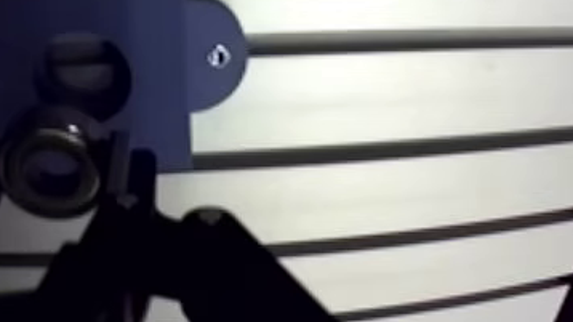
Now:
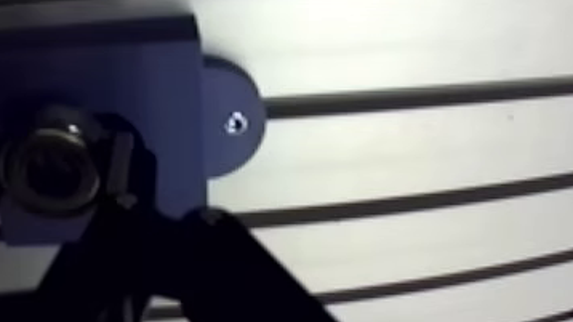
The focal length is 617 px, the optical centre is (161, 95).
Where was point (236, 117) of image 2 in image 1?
[219, 50]
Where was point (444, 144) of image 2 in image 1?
[424, 90]
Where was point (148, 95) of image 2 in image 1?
[132, 21]
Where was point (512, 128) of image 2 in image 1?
[492, 78]
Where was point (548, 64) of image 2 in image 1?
[526, 16]
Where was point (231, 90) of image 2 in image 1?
[214, 24]
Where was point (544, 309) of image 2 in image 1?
[530, 275]
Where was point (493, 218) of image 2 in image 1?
[475, 171]
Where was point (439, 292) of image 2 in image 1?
[422, 246]
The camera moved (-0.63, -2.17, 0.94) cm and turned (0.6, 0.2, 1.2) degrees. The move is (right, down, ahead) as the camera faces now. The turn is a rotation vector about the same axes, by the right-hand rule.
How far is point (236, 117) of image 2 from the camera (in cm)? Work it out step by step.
Same point in image 1: (219, 50)
Lens distortion: small
Without the rotation = (219, 50) rotated by (-0.6, -0.2, -1.2) degrees = (216, 55)
Shift in y = 55 - 117 = -62 px
Pixels from centre = 55 - 95 = -40 px
Depth = (focal length × move down - pixels from centre × move ahead) / shift = (617 × (-2.17) - (-40) × 0.94) / (-62) = (-1338.89 - (-37.6)) / (-62) = -1301.29 / (-62) = 21.0 cm
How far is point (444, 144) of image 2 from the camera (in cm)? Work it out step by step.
Same point in image 1: (424, 90)
Lens distortion: too large to triangulate
Estimated depth ≈ 23.0 cm
